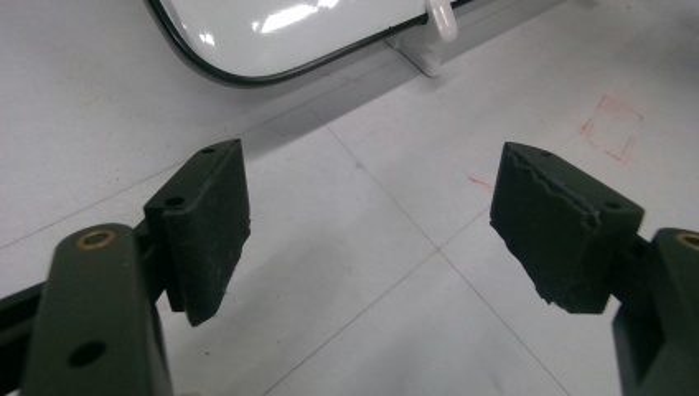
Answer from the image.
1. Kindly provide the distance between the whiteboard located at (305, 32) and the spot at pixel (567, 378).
0.162 m
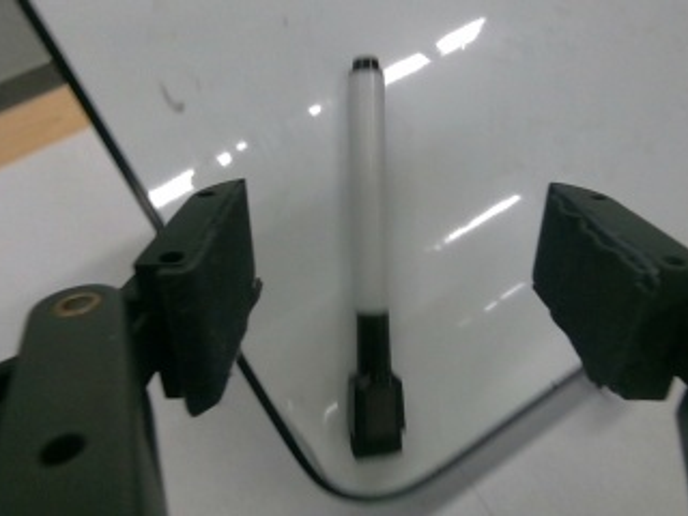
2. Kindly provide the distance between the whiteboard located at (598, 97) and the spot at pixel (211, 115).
0.133 m
